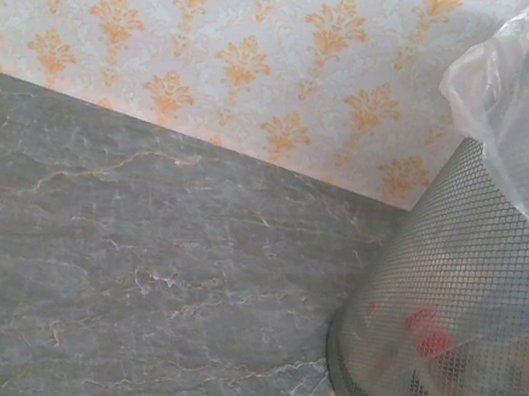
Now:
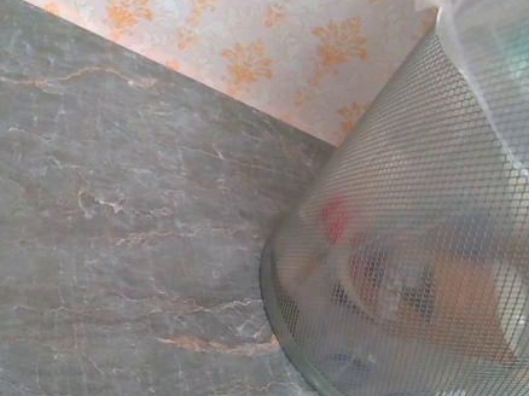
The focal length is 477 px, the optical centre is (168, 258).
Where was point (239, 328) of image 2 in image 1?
[292, 392]
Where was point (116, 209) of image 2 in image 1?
[169, 283]
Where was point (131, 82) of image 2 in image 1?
[178, 162]
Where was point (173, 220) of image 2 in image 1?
[223, 289]
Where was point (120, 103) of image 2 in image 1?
[168, 182]
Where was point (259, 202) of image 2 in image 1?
[305, 264]
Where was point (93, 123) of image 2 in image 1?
[145, 205]
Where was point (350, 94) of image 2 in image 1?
[389, 152]
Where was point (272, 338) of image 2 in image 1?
out of view
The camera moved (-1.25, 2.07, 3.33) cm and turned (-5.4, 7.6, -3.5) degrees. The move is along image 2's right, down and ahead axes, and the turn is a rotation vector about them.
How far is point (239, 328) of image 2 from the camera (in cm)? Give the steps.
Same point in image 1: (292, 392)
Lens distortion: small
With the camera's turn undone = (292, 392) rotated by (5.4, -7.6, 3.5) degrees = (218, 347)
Disparity in x = 218 − 239 = -21 px
Pixels from centre = 218 − 168 = 50 px
Depth = (focal length × move right − pixels from centre × move ahead) / disparity = (477 × (-1.25) − 50 × 3.33) / (-21) = (-596.25 − 166.5) / (-21) = -762.75 / (-21) = 36.3 cm
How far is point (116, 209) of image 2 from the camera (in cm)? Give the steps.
Same point in image 1: (169, 283)
Lens distortion: small
With the camera's turn undone = (169, 283) rotated by (5.4, -7.6, 3.5) degrees = (105, 236)
Disparity in y = 236 − 209 = 27 px
Pixels from centre = 236 − 258 = -22 px
Depth = (focal length × move down − pixels from centre × move ahead) / disparity = (477 × 2.07 − (-22) × 3.33) / 27 = (987.39 − (-73.26)) / 27 = 1060.65 / 27 = 39.3 cm
